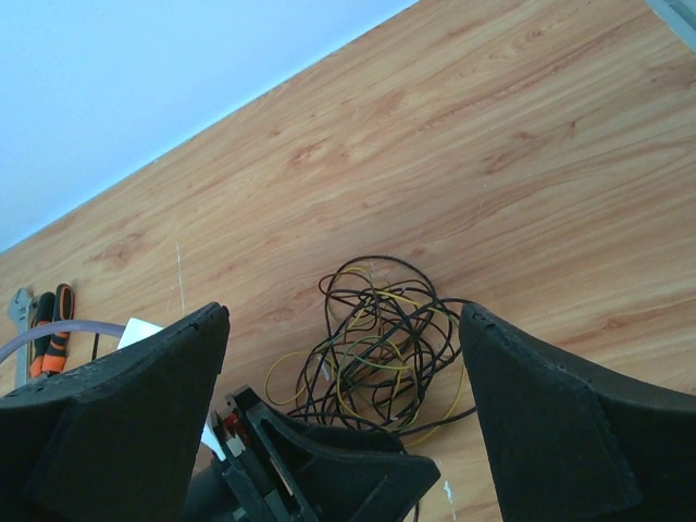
Question: What depth would a depth sensor at the camera report for the spot at (307,449)? (Unit: centimetres)
Answer: 21.4 cm

Question: depth check: the spot at (410,486) beyond the spot at (636,115)? Return a boolean.
Answer: False

Question: Find the distance between the spot at (266,227) and the camera. (Unit: centimetres)
Answer: 49.0 cm

